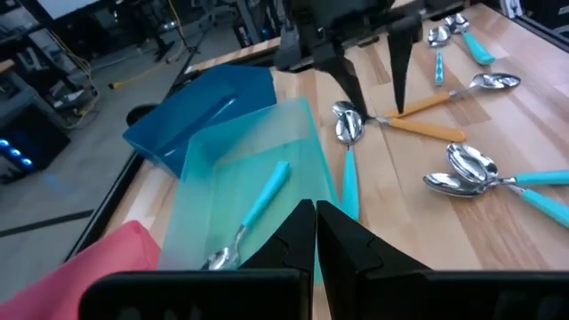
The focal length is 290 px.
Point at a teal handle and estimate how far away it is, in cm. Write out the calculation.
Position in the image: (279, 176)
Edge pixels: (247, 227), (287, 162)
Size in pixels = sqrt((287 - 247)^2 + (227 - 162)^2) = 76 px
Actual size ≈ 10.6 cm
Distance = focal length * actual size / size in pixels = 290 * 10.6 / 76 = 40.4 cm
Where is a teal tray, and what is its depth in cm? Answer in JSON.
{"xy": [237, 148], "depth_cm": 46.9}
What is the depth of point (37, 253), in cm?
186.0
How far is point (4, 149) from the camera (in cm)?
256.8
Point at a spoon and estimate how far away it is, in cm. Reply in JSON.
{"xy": [224, 260], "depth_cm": 32.2}
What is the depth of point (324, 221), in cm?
8.6
